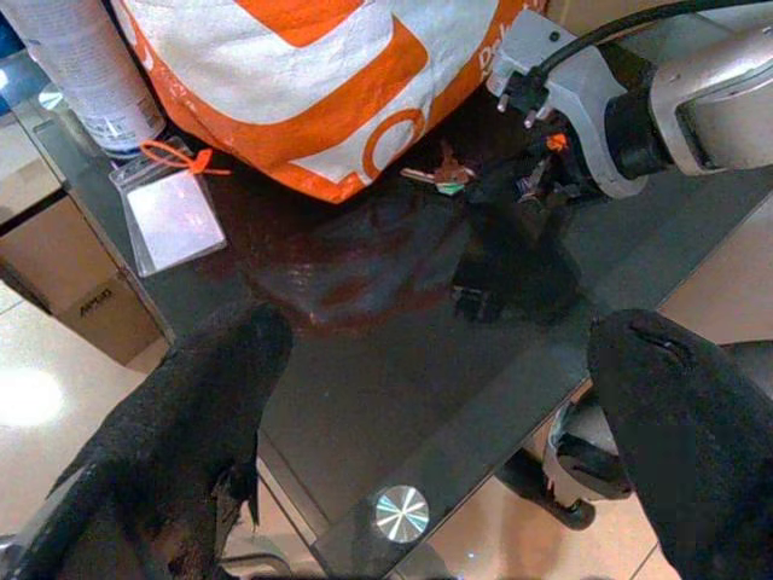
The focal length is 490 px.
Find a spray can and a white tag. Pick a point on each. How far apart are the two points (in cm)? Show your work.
Spray can: at (70, 36), depth ~ 29.9 cm
White tag: at (175, 218), depth ~ 35.3 cm
Difference across the image ~ 11.2 cm
Depth difference = 35.3 - 29.9 = 5.4 cm
Total distance = sqrt(difference across the image**2 + depth difference**2) = sqrt(11.2**2 + 5.4**2) = 12.4 cm
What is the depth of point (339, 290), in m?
0.331
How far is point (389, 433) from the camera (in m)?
0.286
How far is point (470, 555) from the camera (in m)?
0.741
